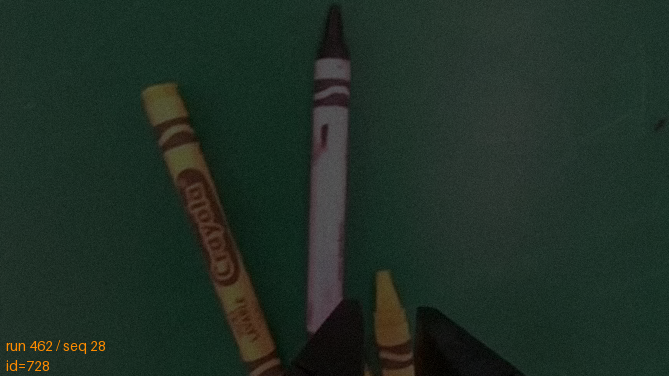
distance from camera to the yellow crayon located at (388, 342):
5.1 inches.
